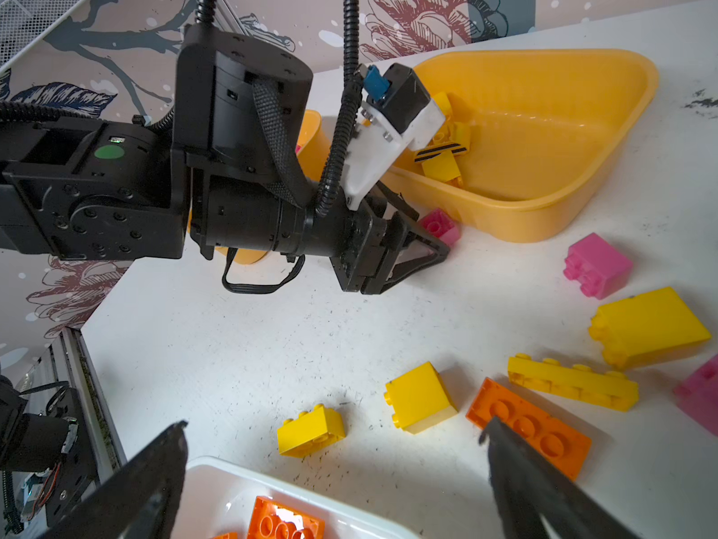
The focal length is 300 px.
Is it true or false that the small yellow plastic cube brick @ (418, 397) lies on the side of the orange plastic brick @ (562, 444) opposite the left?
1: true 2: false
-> 2
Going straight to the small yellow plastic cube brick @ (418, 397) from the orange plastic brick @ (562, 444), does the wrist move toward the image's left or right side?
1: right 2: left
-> 2
